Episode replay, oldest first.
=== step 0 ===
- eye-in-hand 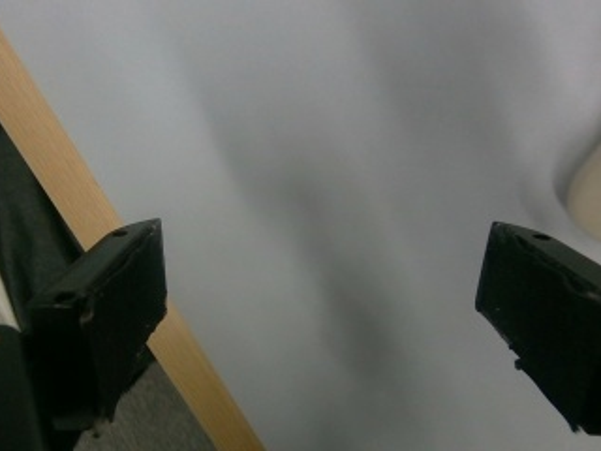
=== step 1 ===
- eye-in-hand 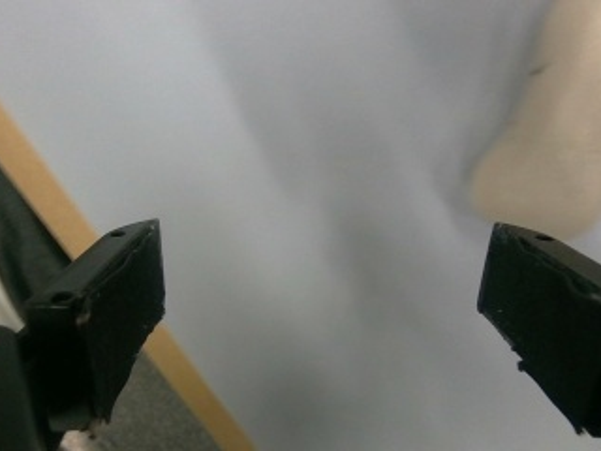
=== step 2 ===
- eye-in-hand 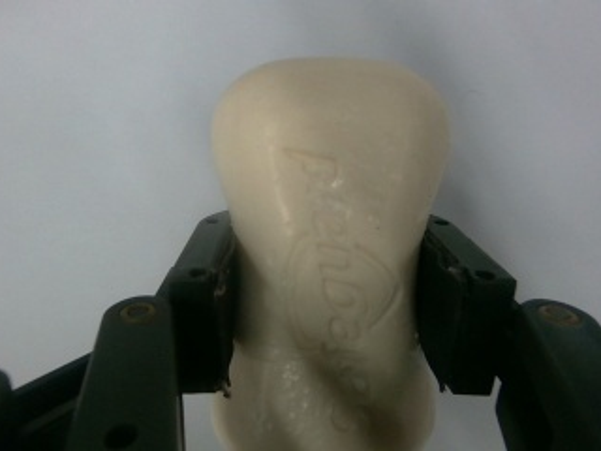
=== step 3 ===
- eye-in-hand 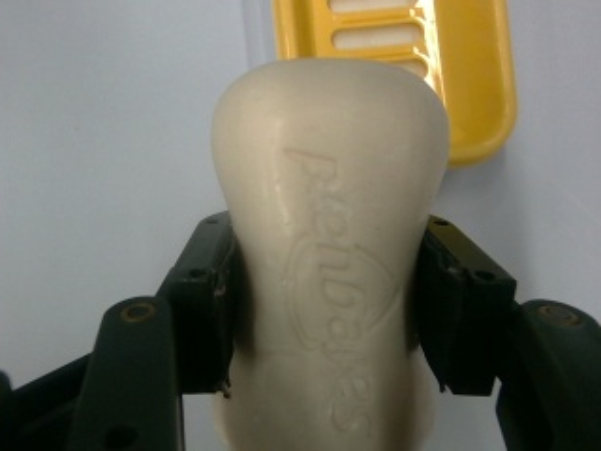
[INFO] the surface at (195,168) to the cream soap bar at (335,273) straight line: 15cm
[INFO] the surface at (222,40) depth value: 20cm
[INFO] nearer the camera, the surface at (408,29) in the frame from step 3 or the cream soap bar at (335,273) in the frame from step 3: The cream soap bar at (335,273) in the frame from step 3
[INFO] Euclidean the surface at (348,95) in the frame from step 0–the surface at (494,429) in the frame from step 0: 16cm
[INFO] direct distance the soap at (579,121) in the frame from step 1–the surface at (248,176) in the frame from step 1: 13cm
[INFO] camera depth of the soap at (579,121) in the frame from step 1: 15cm
